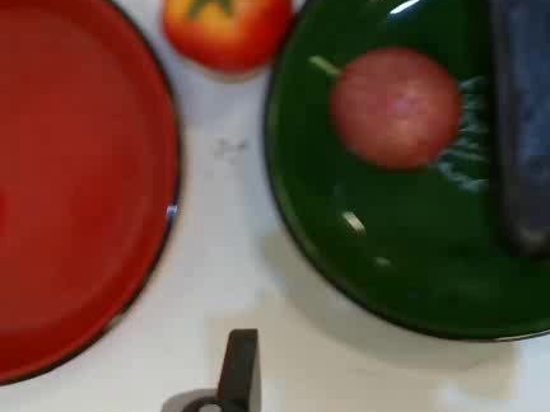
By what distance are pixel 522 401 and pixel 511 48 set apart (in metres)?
0.183

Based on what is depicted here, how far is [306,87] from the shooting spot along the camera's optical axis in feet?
1.385

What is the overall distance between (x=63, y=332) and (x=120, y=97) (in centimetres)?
14.3

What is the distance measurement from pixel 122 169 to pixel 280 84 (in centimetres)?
11.4

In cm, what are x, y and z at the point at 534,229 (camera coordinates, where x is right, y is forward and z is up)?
(12.3, 36.7, -1.1)

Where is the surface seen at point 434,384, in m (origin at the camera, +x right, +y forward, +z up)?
(0.086, 0.415, -0.097)

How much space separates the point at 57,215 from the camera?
1.534ft

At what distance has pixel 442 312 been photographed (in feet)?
1.322

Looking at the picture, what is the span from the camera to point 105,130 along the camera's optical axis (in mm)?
465

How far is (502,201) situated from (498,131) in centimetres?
3.4

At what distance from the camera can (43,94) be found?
0.476 meters

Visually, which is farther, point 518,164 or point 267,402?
point 267,402

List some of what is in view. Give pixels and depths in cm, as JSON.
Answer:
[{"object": "red plate", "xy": [42, 230], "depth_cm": 46.9}, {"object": "eggplant", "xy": [530, 76], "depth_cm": 35.3}]

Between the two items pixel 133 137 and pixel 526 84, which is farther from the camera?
pixel 133 137

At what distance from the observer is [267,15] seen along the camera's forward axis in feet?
1.304

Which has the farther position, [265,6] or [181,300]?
[181,300]

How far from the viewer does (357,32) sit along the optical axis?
0.432 meters

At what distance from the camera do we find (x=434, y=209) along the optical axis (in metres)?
0.420
